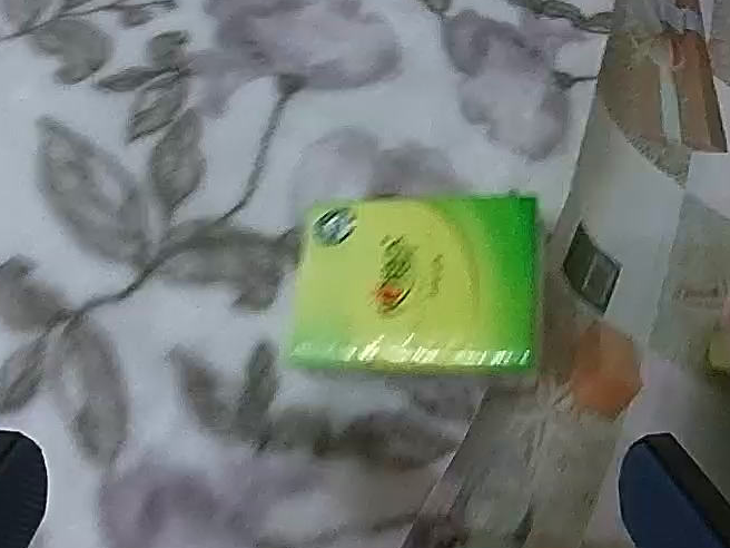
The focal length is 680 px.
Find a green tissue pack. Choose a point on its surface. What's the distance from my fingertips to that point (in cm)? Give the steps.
Where the fingertips would meet: pixel (326, 419), depth ≈ 13.1 cm
Green tissue pack: pixel (407, 284), depth ≈ 16.8 cm
Ahead = object depth − fingertip depth = 16.8 − 13.1 = 3.7 cm
Right of the fingertips ≈ 2.0 cm
Down from the fingertips ≈ -2.4 cm
Total distance = √(ahead² + right² + down²) = √(3.7² + 2.0² + (-2.4)²) = 4.8 cm
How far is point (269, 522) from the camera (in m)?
0.174
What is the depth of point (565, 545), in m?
0.178
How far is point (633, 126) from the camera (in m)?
0.225
